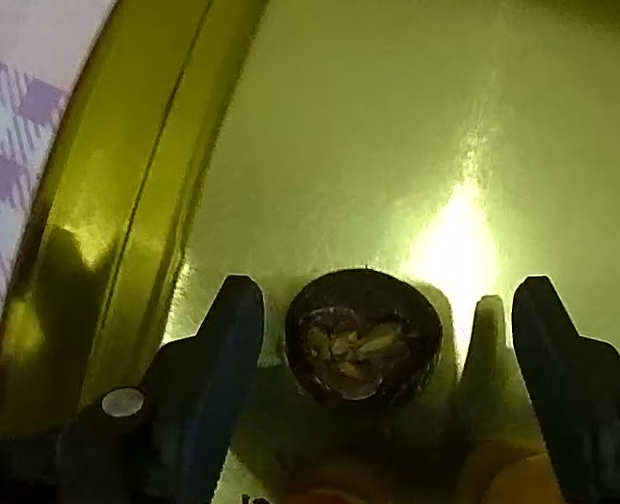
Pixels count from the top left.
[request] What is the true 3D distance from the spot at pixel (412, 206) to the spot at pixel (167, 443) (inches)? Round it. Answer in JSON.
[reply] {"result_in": 4}
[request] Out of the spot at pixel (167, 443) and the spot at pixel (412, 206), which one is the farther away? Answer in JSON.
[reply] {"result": "spot at pixel (412, 206)"}
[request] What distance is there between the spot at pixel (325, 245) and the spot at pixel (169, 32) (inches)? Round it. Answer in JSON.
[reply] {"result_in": 3}
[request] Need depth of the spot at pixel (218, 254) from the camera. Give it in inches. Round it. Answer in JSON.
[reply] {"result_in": 6}
